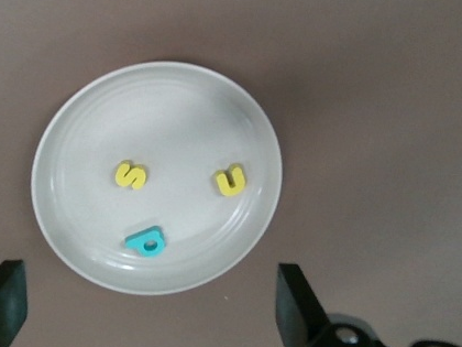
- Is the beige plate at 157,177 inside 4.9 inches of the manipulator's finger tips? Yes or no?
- no
